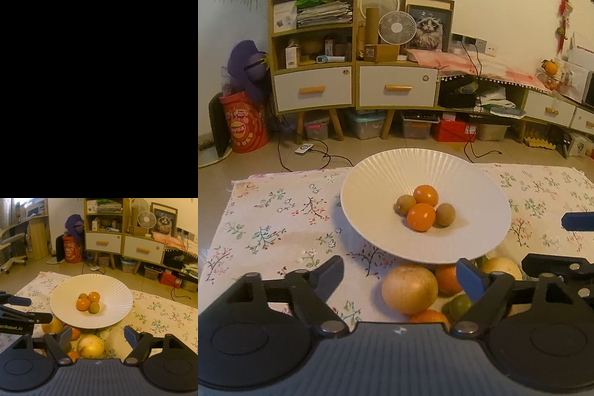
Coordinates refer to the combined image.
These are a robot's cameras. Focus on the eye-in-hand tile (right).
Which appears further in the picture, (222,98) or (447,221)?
(222,98)

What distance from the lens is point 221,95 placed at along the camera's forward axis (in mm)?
831

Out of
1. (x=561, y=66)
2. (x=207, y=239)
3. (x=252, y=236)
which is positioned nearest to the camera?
(x=252, y=236)

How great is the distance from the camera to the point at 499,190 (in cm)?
28.8

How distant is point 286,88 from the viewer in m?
0.850

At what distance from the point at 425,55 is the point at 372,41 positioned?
263mm

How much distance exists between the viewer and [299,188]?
0.322 metres

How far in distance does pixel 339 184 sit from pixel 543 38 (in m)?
1.663

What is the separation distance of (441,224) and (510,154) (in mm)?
1096

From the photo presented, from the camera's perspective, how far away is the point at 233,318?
51mm

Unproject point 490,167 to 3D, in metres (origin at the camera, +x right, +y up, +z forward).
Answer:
(0.181, 0.060, 0.405)

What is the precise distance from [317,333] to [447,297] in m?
0.185

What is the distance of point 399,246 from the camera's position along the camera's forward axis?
8.56 inches

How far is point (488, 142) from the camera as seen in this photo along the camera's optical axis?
1.217 meters

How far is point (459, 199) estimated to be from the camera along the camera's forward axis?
0.309 metres

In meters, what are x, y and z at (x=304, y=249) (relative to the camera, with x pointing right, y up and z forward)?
(-0.104, -0.058, 0.240)

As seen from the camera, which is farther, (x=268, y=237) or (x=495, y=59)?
(x=495, y=59)
